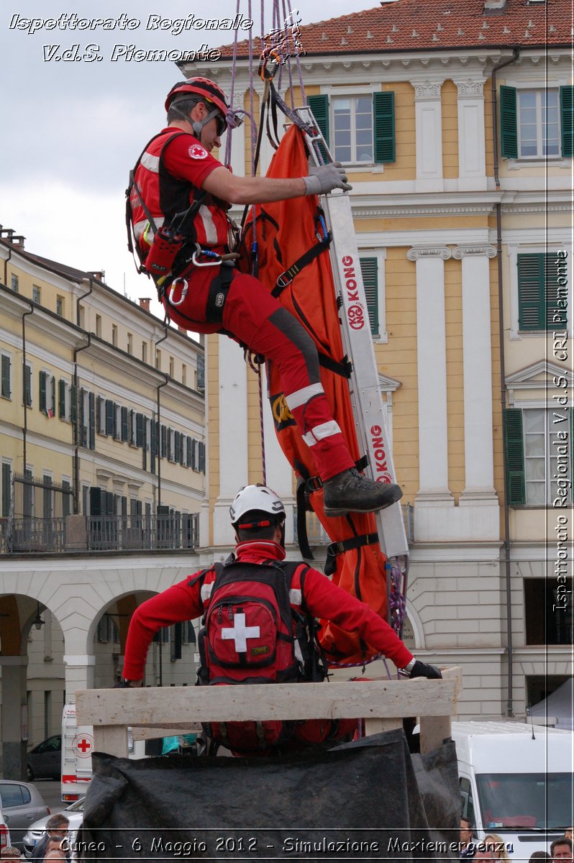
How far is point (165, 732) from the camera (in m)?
6.609
